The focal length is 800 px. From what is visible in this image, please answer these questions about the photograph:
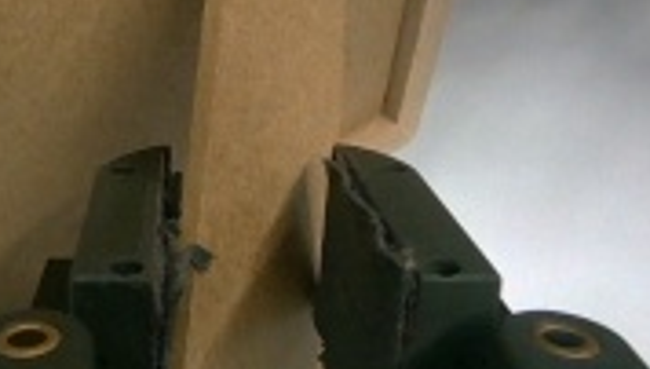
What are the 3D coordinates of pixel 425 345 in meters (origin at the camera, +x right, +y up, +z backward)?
(0.008, -0.014, -0.073)

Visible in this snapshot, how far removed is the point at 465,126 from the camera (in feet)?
0.66

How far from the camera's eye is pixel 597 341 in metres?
0.07

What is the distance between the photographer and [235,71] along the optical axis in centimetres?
8.7

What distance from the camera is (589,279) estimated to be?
0.19m

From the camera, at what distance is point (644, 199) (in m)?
0.21

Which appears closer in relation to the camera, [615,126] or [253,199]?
[253,199]

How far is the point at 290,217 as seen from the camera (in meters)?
0.10

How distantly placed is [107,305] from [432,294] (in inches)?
1.12

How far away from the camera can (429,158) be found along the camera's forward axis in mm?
193

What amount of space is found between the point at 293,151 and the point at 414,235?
0.080 feet

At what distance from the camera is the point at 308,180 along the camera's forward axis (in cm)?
10.1

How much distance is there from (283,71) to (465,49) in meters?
0.13

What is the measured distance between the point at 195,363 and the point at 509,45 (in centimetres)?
16.9

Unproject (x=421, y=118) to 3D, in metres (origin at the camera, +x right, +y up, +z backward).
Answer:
(0.022, 0.016, -0.195)

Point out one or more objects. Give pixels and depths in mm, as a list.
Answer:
- cardboard easel leg (279, 63): 96 mm
